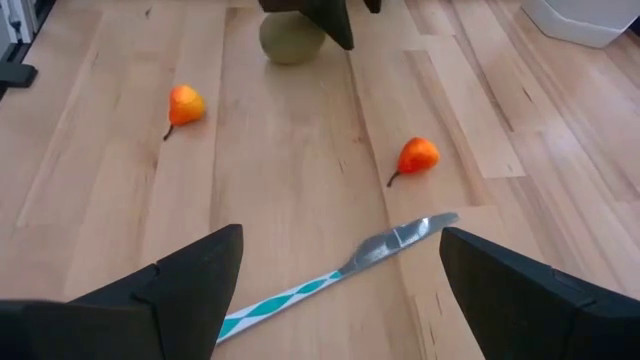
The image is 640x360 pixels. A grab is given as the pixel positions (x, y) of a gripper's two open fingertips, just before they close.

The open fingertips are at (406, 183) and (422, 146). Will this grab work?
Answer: Yes

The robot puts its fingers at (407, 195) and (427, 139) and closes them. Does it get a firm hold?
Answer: Yes

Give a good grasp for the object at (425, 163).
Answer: [[372, 170], [452, 157]]

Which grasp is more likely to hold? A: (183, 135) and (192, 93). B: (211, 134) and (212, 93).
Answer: A

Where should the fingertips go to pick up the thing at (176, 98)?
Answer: [[144, 113], [231, 110]]

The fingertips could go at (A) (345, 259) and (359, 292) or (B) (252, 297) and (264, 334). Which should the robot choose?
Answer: B

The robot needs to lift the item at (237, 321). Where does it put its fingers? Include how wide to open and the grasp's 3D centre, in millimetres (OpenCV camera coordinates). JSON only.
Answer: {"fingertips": [[276, 278], [297, 323]], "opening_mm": 32, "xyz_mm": [-21, 79, 217]}

